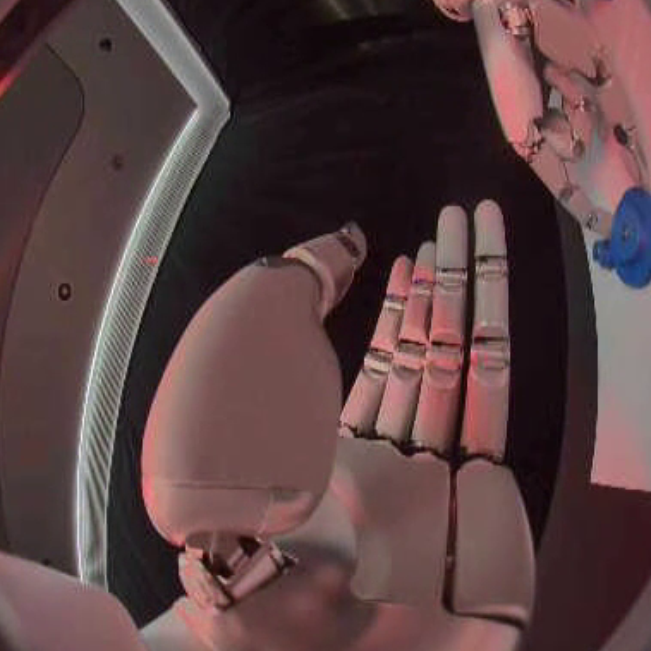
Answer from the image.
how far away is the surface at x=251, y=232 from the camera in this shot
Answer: The camera is 86.7 cm from the surface at x=251, y=232.
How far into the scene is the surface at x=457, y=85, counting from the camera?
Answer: It's roughly 64.0 cm from the lens.
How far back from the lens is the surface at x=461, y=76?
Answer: The depth is 64.1 cm.
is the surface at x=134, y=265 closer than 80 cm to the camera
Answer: No.
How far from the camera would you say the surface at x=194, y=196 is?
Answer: 117.9 cm, roughly.
